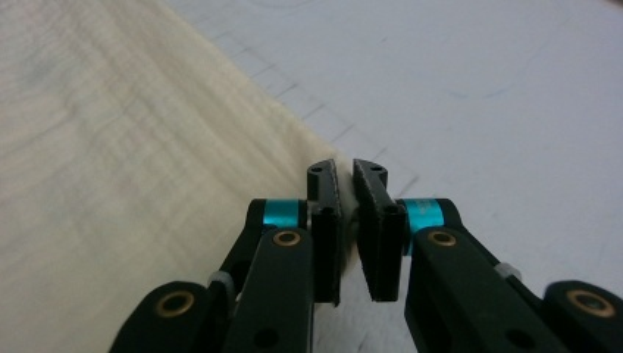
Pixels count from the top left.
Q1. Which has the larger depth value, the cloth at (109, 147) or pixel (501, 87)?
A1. pixel (501, 87)

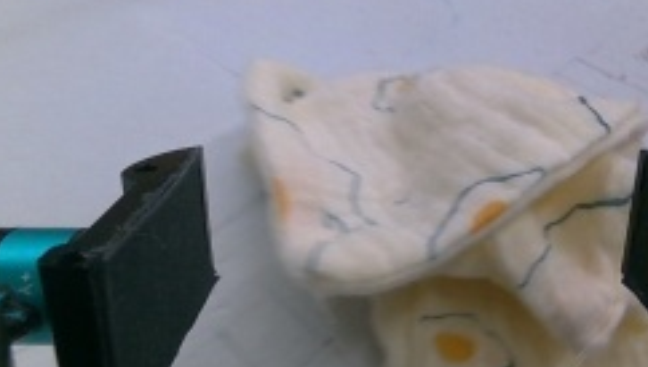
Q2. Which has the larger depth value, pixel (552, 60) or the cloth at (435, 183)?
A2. pixel (552, 60)

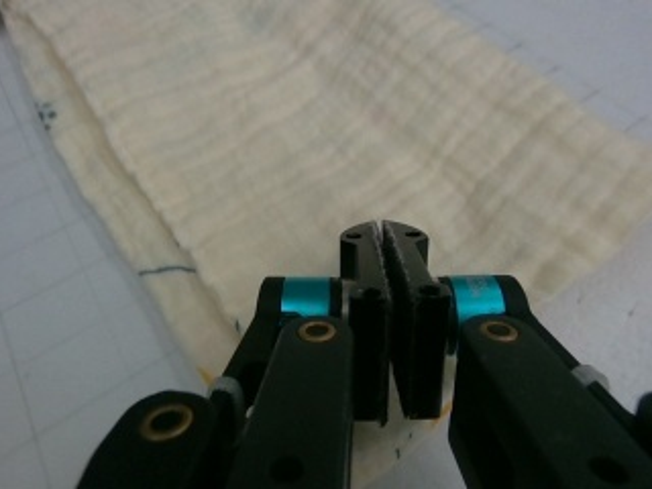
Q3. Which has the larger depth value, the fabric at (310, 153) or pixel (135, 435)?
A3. the fabric at (310, 153)

